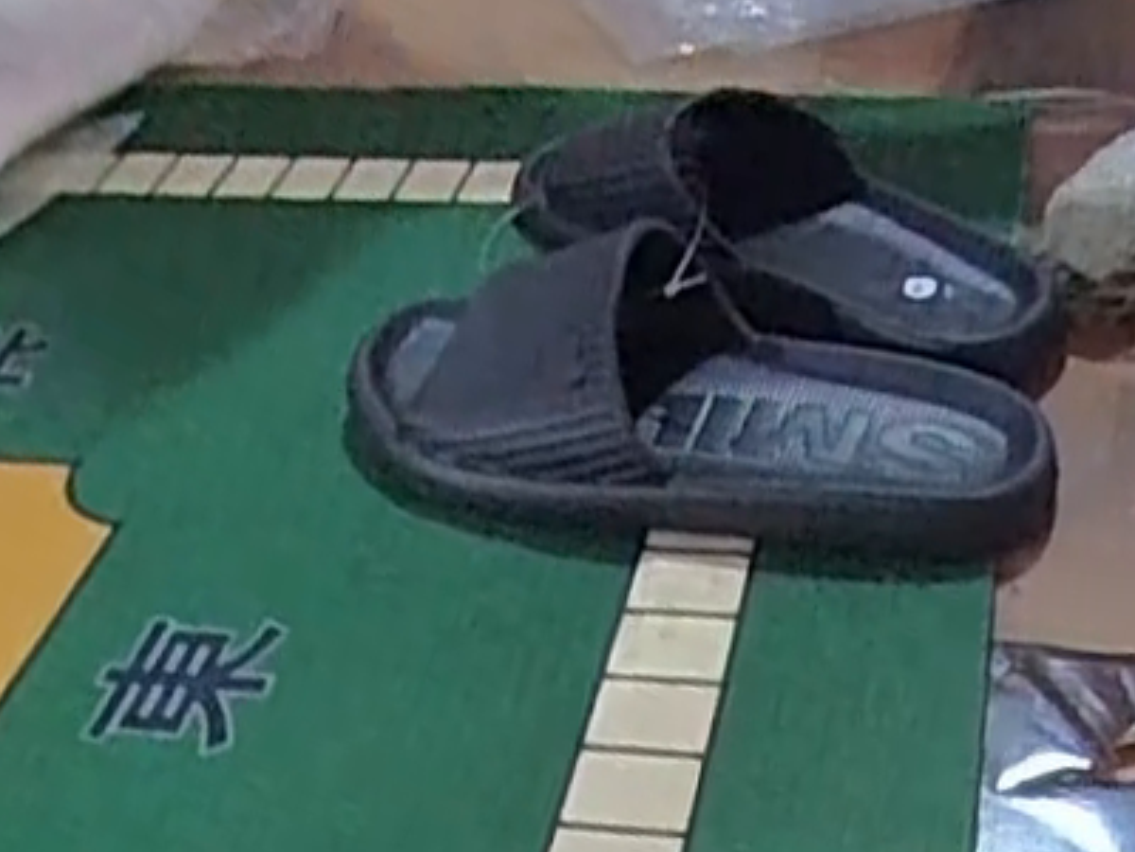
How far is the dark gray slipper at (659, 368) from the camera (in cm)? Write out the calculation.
Edges: (349, 364), (1048, 422)
True span across the view ≈ 25.7 cm
Span in pixels = √((1048 - 349)² + (422 - 364)²) = 701 px
Focal length ≈ 1740 px
Depth = focal length × true span / span in pixels = 1740 × 25.7 / 701 = 63.8 cm
